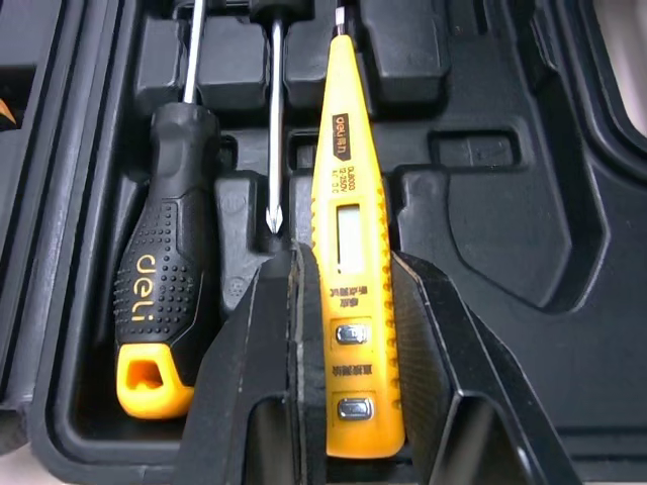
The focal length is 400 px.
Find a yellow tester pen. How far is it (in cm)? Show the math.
Location: (349, 232)
Opposite edges: (312, 236), (388, 231)
Span in pixels = sqrt((388 - 312)^2 + (236 - 231)^2) = 76 px
True span: about 1.8 cm
Depth = focal length * true span / span in pixels = 400 * 1.8 / 76 = 9.5 cm
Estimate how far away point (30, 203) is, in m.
0.104
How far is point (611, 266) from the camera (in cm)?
9.6
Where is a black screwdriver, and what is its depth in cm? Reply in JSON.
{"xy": [161, 294], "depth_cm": 9.2}
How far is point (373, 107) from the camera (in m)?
0.118
